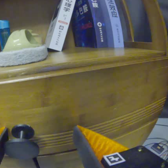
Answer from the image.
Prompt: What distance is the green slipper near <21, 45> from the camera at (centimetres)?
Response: 15.3 centimetres

